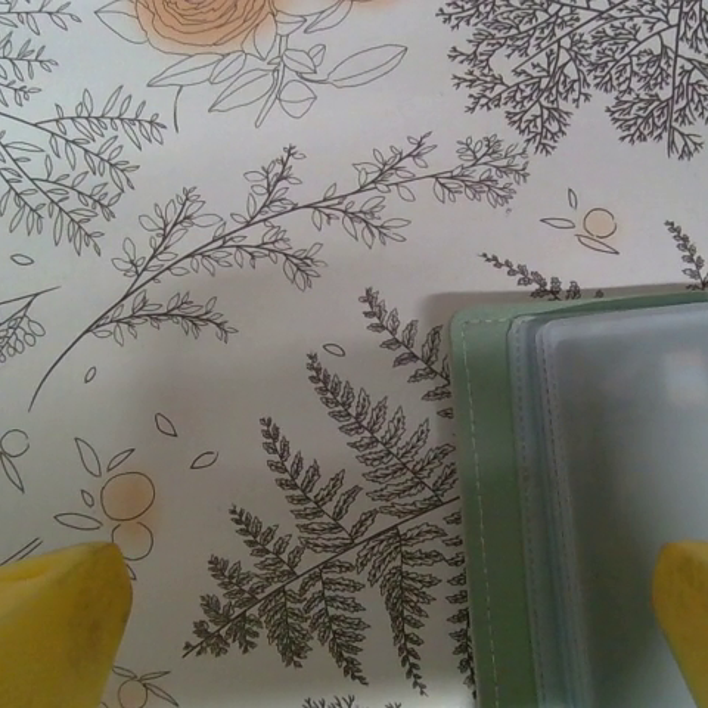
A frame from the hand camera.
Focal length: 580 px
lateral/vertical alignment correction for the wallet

right 4.5 centimetres; up 0.7 centimetres

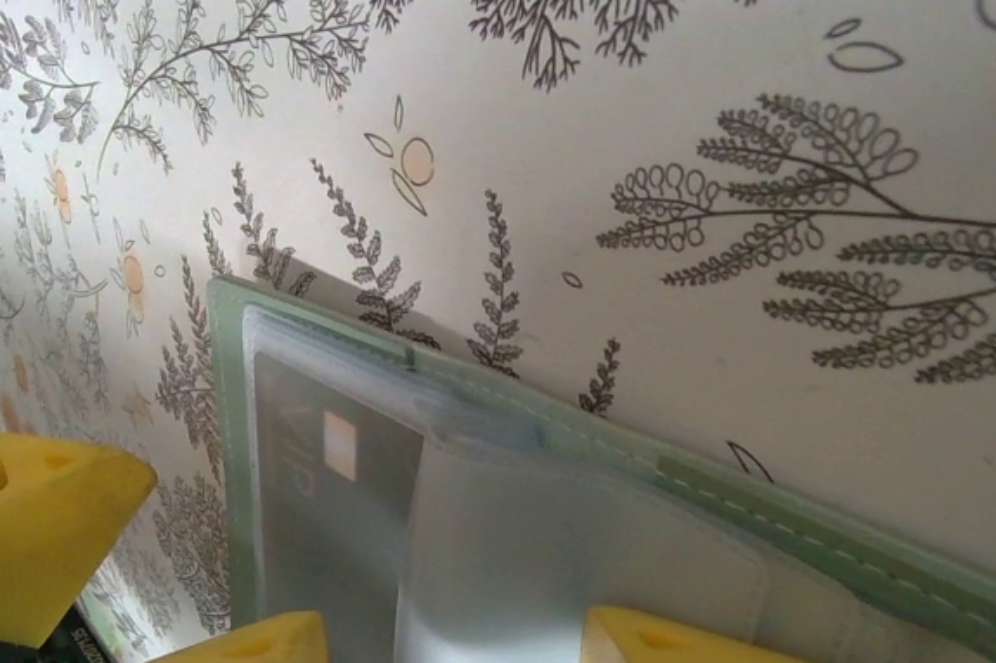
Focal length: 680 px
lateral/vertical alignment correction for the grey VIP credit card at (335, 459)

left 2.1 centimetres; up 0.8 centimetres

